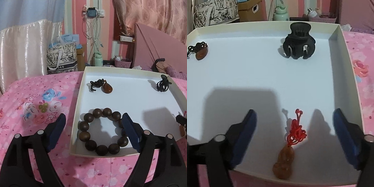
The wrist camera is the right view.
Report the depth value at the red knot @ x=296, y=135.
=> The red knot @ x=296, y=135 sits about 131 millimeters away.
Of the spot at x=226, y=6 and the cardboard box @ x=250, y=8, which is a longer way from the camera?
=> the cardboard box @ x=250, y=8
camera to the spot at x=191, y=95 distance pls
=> It's about 188 millimeters away.
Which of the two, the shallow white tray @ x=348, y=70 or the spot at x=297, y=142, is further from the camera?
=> the shallow white tray @ x=348, y=70
